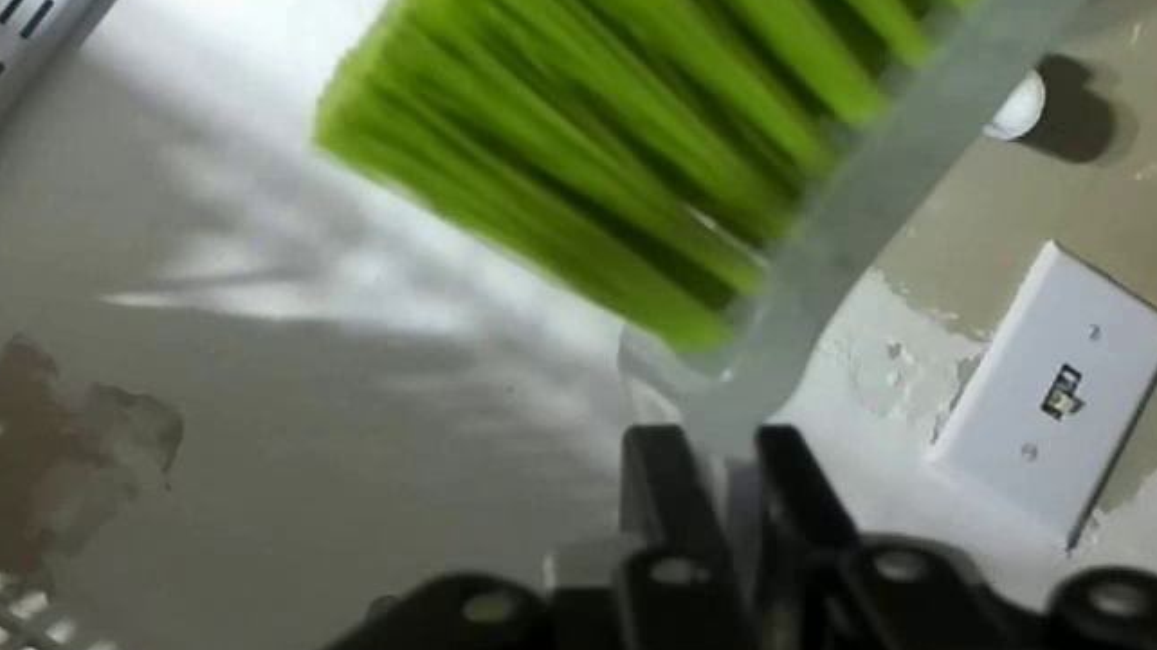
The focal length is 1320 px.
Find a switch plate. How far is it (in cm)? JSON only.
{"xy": [1038, 425], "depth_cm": 55.1}
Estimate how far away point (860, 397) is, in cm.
54.7
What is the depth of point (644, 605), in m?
0.120
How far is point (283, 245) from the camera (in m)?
0.539
